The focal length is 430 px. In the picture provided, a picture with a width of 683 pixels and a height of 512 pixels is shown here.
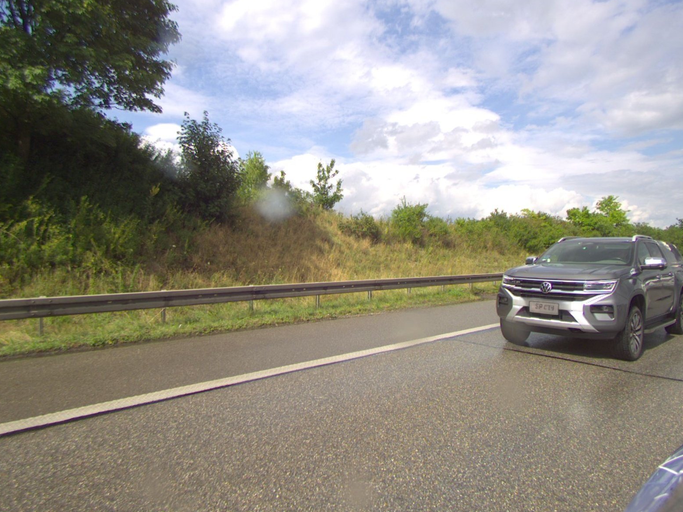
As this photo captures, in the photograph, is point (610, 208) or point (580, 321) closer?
point (580, 321)

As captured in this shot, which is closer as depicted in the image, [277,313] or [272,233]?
[277,313]

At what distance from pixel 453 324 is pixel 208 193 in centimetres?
956

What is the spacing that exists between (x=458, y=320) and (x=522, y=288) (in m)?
2.92

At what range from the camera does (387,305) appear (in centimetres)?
1184

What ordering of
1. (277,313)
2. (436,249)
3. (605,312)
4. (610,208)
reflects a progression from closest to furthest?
(605,312) < (277,313) < (436,249) < (610,208)

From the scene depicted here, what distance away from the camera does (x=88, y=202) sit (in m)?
12.0

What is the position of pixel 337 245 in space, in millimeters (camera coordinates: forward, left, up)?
(20076, 197, 449)

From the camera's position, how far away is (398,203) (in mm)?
27786

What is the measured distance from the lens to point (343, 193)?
2681 centimetres

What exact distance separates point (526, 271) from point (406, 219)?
20203 mm

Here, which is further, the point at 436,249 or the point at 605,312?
the point at 436,249

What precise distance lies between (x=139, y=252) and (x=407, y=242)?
56.5ft

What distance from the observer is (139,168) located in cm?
1432

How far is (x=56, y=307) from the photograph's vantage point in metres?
6.70

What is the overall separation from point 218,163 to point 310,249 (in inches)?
196

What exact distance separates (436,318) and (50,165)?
11493mm

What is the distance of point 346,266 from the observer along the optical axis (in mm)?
18958

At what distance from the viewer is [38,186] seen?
11.1 meters

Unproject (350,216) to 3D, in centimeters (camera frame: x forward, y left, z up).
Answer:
(2539, -48, 223)

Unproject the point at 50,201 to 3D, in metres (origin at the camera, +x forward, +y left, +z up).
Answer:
(11.10, 7.67, 1.38)

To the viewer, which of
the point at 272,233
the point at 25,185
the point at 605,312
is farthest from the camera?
the point at 272,233

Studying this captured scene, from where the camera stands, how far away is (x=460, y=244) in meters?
30.3
